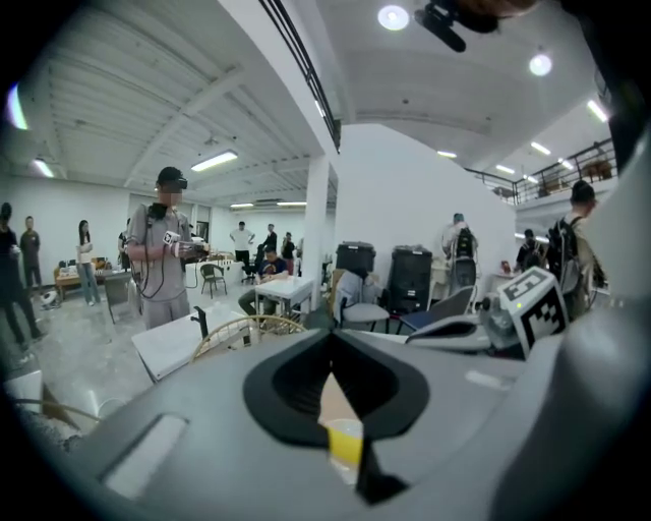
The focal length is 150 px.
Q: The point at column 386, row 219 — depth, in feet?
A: 8.7
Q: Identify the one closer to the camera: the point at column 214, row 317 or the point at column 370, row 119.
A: point at column 214, row 317
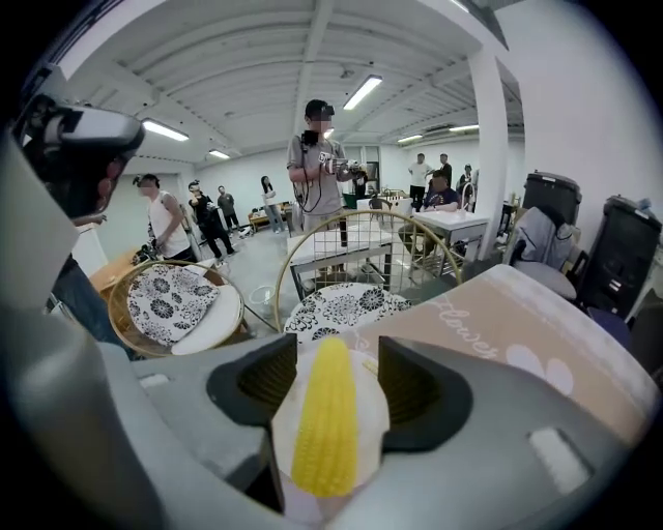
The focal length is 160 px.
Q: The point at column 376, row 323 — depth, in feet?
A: 0.7
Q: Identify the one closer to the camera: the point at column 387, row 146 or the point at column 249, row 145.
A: point at column 249, row 145
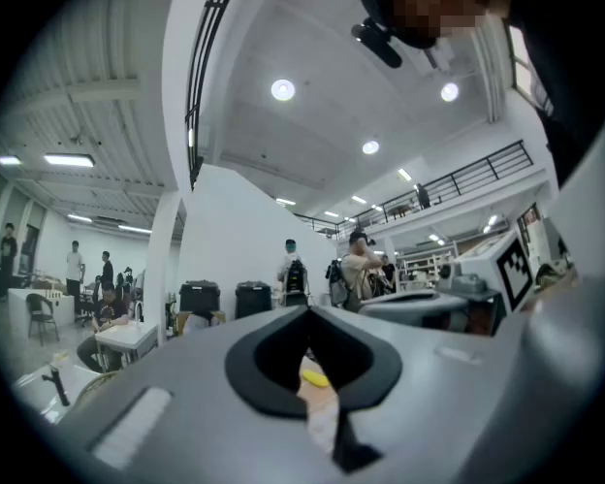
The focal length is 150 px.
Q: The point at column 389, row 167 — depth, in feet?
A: 17.3
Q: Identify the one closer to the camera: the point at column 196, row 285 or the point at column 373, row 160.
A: point at column 196, row 285
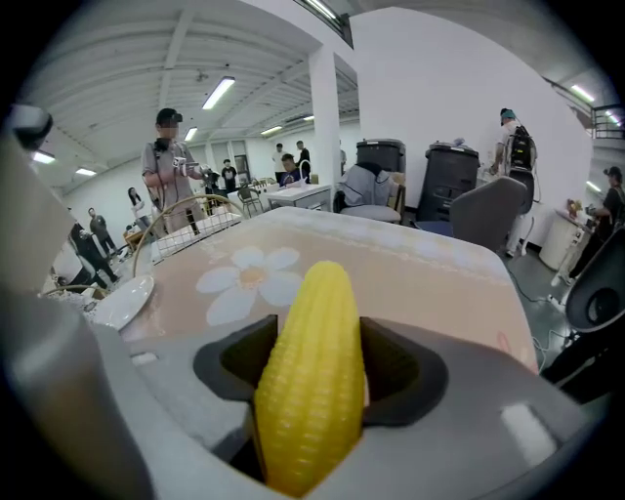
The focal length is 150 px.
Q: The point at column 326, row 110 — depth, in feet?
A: 4.5
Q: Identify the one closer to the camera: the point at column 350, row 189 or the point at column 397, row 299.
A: point at column 397, row 299
